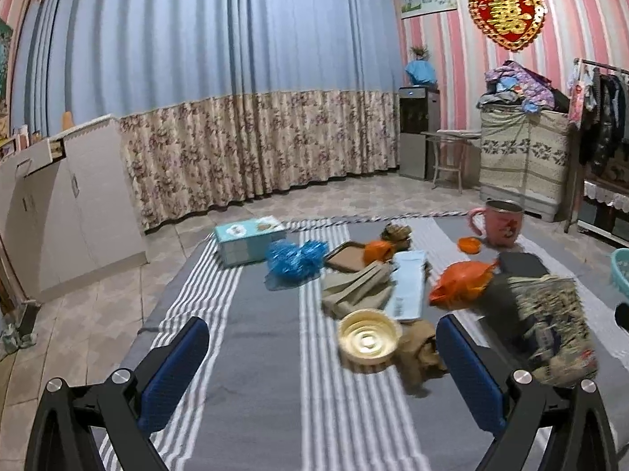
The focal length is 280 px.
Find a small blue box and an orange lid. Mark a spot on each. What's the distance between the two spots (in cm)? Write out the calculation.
Small blue box: pixel (244, 242), depth ~ 41.4 cm
Orange lid: pixel (466, 244), depth ~ 41.6 cm
Offset across the image ~ 35.9 cm
Depth offset = 41.6 - 41.4 = 0.2 cm
Straight-line distance = sqrt(offset across the image**2 + depth offset**2) = sqrt(35.9**2 + 0.2**2) = 35.9 cm
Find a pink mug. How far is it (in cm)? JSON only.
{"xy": [503, 216], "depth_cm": 38.9}
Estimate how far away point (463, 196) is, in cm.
223.5
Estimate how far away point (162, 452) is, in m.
0.146
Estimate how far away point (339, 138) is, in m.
2.678
